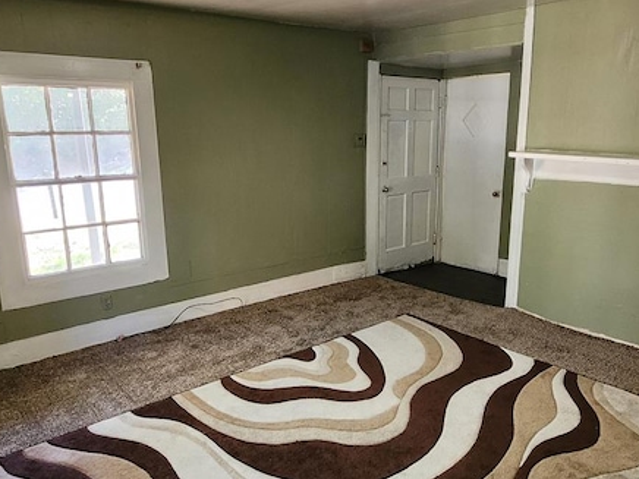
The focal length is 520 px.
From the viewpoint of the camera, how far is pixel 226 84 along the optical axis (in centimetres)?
426

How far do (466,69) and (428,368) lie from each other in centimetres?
347

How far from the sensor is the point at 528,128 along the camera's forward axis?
13.0ft

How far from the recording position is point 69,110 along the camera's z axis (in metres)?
3.60

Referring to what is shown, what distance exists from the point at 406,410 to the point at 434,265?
3.21 metres

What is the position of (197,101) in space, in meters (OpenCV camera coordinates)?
(-0.94, -1.07, 4.13)

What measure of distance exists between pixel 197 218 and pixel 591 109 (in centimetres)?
307

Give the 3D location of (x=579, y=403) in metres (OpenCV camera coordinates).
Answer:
(1.46, 0.92, 2.81)

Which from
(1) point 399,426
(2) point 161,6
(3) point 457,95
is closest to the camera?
(1) point 399,426

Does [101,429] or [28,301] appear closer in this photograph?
[101,429]

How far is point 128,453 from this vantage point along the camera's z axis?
2.56 m

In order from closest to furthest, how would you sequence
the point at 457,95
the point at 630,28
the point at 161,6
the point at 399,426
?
the point at 399,426, the point at 630,28, the point at 161,6, the point at 457,95

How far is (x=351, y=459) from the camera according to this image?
2.44 m

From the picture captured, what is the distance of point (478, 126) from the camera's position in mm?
5366

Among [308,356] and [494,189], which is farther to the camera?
[494,189]

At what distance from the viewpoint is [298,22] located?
14.6ft

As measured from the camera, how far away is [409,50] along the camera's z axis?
186 inches

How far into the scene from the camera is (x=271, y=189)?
15.2 feet

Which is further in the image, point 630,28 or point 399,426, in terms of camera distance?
point 630,28

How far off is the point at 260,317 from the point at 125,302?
3.40 feet

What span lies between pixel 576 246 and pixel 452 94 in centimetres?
254

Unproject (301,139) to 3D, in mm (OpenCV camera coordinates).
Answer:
(-159, -907, 4763)

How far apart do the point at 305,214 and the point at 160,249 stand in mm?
1402
